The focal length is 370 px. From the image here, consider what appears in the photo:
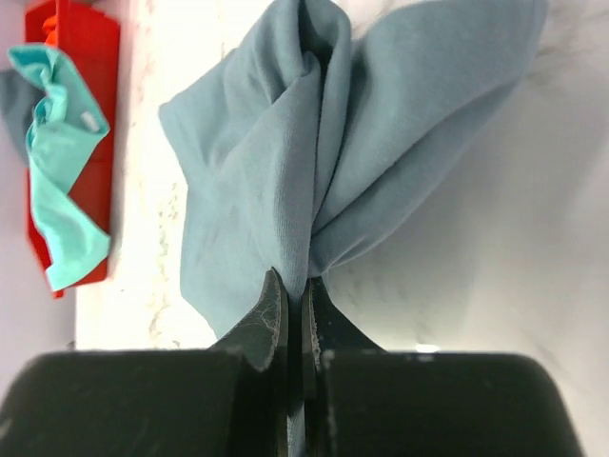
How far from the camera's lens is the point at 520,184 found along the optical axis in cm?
16.3

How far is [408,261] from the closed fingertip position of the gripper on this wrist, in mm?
83

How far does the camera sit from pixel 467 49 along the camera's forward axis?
0.129 m

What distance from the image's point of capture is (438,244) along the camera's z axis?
0.633ft

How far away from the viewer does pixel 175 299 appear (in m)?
0.430

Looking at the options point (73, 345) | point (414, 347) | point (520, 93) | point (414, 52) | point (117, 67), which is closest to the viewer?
point (414, 52)

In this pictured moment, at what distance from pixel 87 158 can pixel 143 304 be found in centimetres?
21.6

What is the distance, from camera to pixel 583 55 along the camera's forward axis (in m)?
0.145

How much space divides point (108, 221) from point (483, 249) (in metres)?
0.578

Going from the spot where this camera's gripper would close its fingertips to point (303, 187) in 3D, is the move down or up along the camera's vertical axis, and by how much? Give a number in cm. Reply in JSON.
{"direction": "up", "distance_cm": 3.6}

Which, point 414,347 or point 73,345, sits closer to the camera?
point 414,347

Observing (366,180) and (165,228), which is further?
(165,228)

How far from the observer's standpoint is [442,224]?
0.190 meters

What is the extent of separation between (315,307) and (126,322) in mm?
551

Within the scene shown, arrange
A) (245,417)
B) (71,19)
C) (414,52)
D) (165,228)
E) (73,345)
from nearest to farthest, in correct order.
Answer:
1. (245,417)
2. (414,52)
3. (165,228)
4. (71,19)
5. (73,345)

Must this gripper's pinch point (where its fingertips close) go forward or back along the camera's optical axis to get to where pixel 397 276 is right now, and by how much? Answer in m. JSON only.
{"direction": "forward", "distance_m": 0.063}

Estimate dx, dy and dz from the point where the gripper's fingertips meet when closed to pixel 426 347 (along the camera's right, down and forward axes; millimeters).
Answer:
(69, 43, 51)

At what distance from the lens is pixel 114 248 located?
587 millimetres

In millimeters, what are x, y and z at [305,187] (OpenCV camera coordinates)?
(1, -15, 134)

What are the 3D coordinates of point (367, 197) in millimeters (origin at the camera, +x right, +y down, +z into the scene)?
(25, -12, 145)

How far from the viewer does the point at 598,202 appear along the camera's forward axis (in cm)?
14.4

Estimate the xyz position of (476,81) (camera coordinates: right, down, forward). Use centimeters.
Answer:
(6.2, -5.3, 13.1)

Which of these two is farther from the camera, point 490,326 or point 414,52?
point 490,326

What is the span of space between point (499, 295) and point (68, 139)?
1.730 ft

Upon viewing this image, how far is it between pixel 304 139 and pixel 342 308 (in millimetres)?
138

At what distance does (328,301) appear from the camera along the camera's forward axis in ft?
0.365

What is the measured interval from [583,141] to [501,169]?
3.2 centimetres
